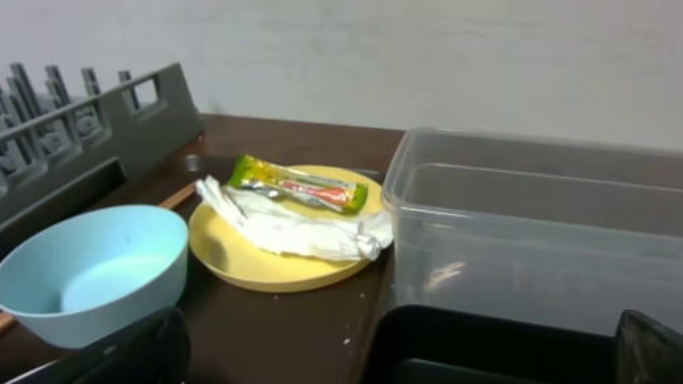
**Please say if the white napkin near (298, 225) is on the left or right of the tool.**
My answer: left.

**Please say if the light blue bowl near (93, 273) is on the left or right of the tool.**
My answer: left.

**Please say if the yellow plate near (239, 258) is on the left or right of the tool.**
My answer: left.

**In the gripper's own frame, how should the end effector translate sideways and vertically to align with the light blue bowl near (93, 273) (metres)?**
It's 0.244 m left and 0.133 m down in the gripper's frame.

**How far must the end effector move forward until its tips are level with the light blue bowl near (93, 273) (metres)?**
About 0.212 m along the axis.

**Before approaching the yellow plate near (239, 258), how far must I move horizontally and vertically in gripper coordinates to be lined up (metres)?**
To line the gripper up with the yellow plate near (239, 258) in its own frame, it should move 0.135 m left and 0.136 m down.

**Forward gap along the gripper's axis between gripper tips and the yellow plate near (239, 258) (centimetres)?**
Still 23.9 cm.

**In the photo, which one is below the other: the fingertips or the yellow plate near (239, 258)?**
The fingertips appear below the yellow plate near (239, 258) in the photo.

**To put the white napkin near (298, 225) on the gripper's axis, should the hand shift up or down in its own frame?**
To aim directly at the white napkin near (298, 225), the end effector must shift, in its own frame, down.

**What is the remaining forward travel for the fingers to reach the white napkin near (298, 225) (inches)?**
Looks like 9.5 in.

